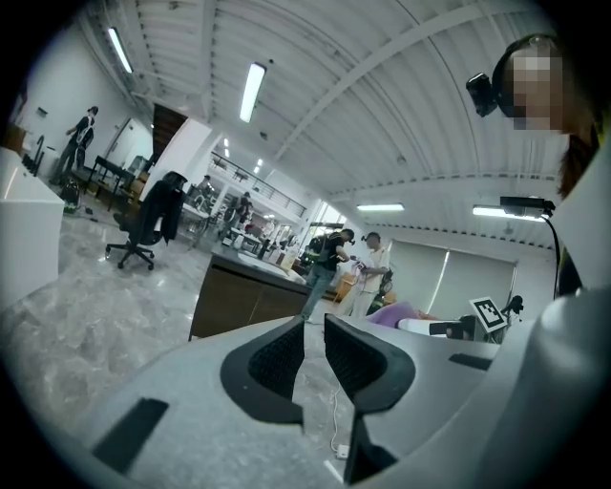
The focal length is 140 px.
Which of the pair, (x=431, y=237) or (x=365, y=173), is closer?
(x=365, y=173)

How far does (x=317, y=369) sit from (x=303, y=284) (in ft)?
2.96

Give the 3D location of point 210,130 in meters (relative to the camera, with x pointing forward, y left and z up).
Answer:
(2.483, 2.368, 2.709)

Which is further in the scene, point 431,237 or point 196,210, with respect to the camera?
point 431,237

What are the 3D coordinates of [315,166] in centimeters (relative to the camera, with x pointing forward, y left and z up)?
(315.5, -11.7, 183.1)

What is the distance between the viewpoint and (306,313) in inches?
81.69

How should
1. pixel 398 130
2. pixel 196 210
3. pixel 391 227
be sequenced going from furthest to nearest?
1. pixel 391 227
2. pixel 196 210
3. pixel 398 130

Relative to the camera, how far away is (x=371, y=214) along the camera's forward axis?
13.990 ft

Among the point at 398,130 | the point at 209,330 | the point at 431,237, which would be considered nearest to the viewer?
the point at 209,330

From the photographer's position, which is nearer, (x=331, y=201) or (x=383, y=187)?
(x=383, y=187)

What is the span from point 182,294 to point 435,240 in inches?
202.05

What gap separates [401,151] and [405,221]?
2.43 meters

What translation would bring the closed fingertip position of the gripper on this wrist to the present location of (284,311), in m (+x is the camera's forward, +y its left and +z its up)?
(0.982, 0.221, -0.490)

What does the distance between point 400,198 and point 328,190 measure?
198.2 cm

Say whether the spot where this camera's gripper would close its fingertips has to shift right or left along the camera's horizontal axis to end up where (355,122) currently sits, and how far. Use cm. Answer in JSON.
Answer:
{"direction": "right", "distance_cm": 62.2}

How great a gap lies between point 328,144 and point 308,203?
3198 mm

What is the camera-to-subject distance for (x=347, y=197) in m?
3.56

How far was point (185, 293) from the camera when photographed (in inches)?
50.87

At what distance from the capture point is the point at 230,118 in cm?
232.8

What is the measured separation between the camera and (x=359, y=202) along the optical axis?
3.89 metres

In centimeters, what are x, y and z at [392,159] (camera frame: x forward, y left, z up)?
(194.9, -132.2, 136.2)

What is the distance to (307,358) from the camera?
4.135 ft

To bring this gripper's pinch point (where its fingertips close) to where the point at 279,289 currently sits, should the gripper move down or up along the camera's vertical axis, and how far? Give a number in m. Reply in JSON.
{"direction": "down", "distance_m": 0.286}

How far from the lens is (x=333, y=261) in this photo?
218.8cm

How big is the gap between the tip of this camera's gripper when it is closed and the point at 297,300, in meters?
1.11

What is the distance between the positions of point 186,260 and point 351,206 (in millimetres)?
4384

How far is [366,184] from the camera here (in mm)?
2976
